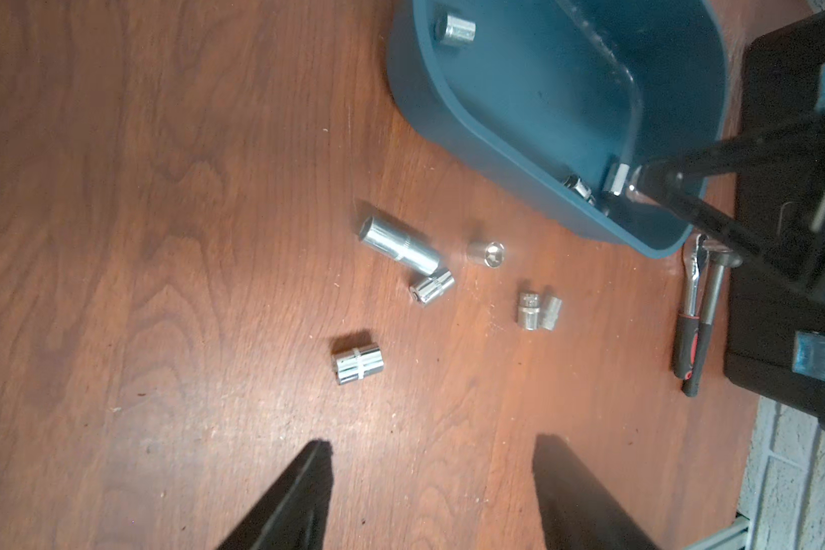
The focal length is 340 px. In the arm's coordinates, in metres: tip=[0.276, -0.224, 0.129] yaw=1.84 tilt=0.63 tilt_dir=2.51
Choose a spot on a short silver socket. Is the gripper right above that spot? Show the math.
Short silver socket: pixel (485, 253)
Going straight down, the gripper lands at: (337, 327)
Gap right in the image ≈ 0.093 m
Gap up in the image ≈ 0.038 m
Image right, in the arm's axes = (cos(yaw), sin(yaw)) = (cos(1.84), sin(1.84)) = (-0.266, 0.964)
Image up, in the arm's axes = (-sin(yaw), cos(yaw)) = (-0.964, -0.266)
Move = gap right × image right + gap up × image up = 0.093 × (-0.266, 0.964) + 0.038 × (-0.964, -0.266) = (-0.061, 0.080) m
Target = tip + move = (0.276, -0.224) + (-0.061, 0.080) = (0.215, -0.144) m
Distance to move = √((-0.061)² + 0.080²) = 0.101 m
Lined up (within 0.02 m)? 0.101 ≥ 0.02, so no
